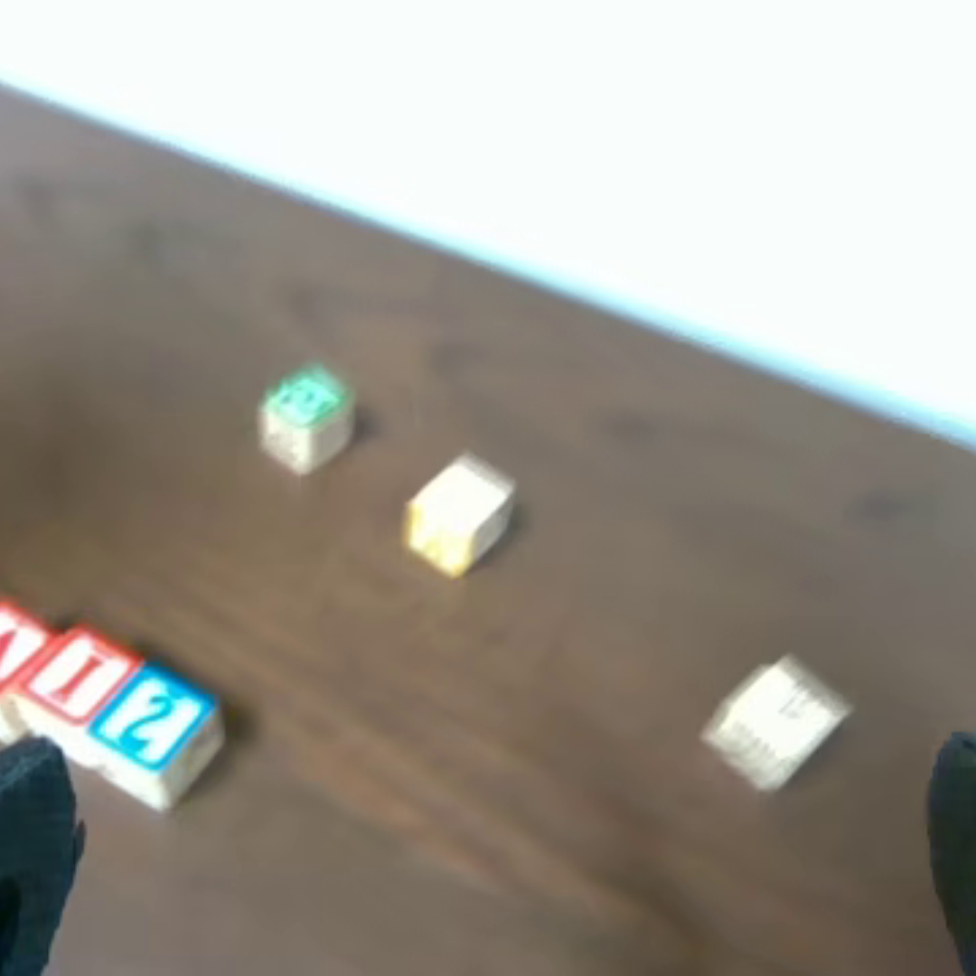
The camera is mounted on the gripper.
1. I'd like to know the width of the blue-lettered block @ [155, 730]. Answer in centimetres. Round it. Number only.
4
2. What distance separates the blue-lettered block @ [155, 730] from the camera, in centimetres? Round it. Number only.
28
